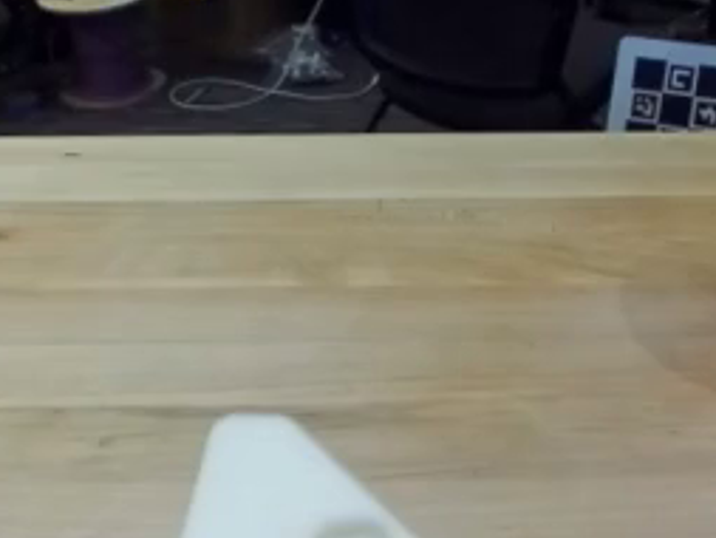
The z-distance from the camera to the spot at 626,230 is 0.56 metres.
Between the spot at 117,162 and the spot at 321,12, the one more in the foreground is the spot at 117,162.
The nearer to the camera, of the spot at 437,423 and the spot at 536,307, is the spot at 437,423.
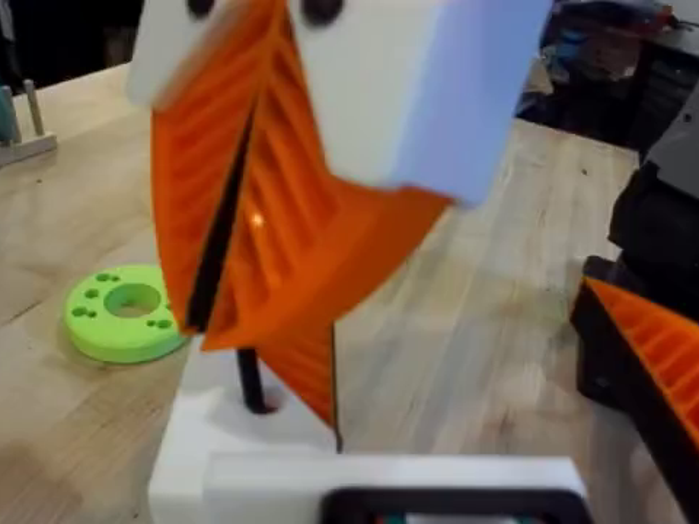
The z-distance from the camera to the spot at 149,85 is 0.15 metres.
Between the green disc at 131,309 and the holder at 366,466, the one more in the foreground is the holder.
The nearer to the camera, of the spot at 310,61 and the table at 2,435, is the spot at 310,61.
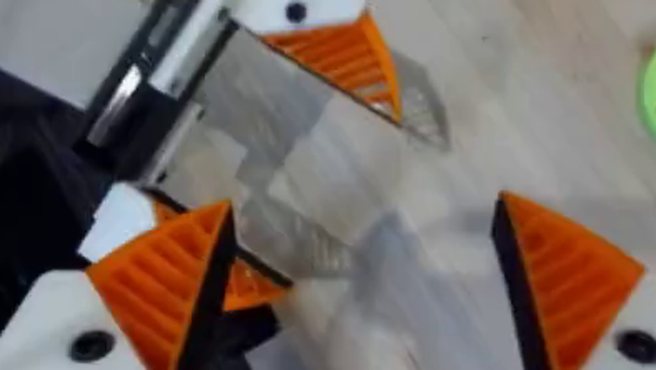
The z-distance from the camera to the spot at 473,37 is 0.43 metres.
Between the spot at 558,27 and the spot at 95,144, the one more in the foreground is the spot at 95,144.
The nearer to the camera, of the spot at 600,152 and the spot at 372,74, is the spot at 372,74.
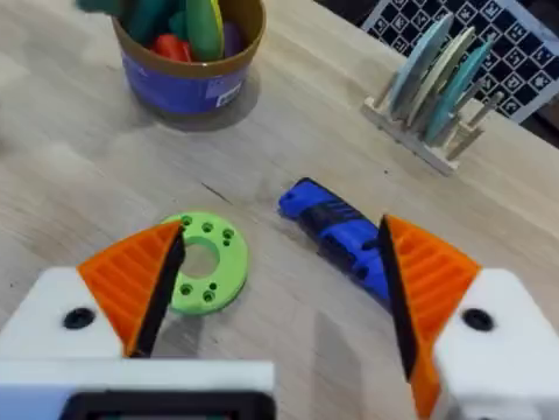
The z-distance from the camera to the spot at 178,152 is 0.42 metres.
